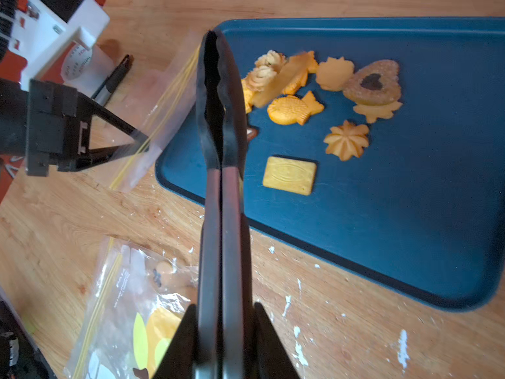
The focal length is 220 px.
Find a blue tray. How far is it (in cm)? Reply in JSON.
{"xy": [407, 213], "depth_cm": 21.5}
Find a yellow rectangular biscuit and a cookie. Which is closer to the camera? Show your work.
Yellow rectangular biscuit: pixel (290, 175), depth ≈ 26.1 cm
Cookie: pixel (372, 87), depth ≈ 22.8 cm
Comparison: 22.8 < 26.1
Answer: cookie
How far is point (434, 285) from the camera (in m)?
0.20
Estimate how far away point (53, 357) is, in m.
0.34
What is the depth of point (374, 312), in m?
0.21
